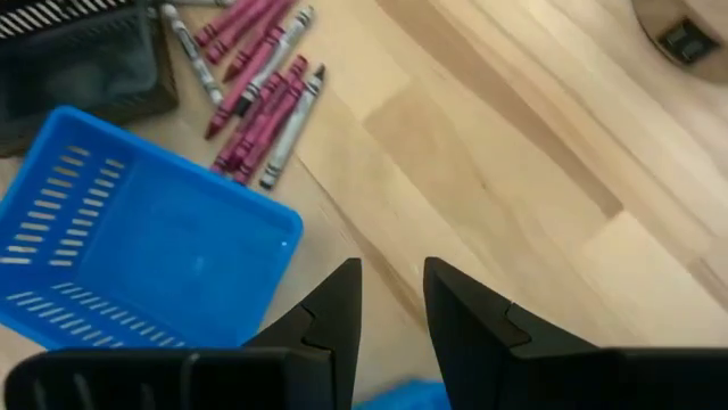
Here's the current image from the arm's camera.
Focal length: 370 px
1. Left or right: in which direction does the black basket located at (84,52) need to move to be horizontally centred, with the camera kept still?
A. right B. left
A. right
2. Spatially speaking, is the gripper on the right-hand side of the grey crayon located at (302,113)?
A. Yes B. No
A. Yes
3. If the gripper has to avoid the black basket located at (84,52), which way should it move vertically in the image, up or down?
A. down B. up
A. down
